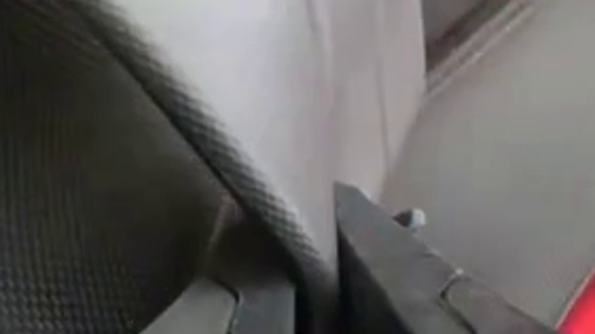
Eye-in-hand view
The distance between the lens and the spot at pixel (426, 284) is 7.4 cm.
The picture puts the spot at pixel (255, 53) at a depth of 8.5 cm.
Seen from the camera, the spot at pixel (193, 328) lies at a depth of 6.3 cm.
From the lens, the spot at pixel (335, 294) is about 8.6 cm away.
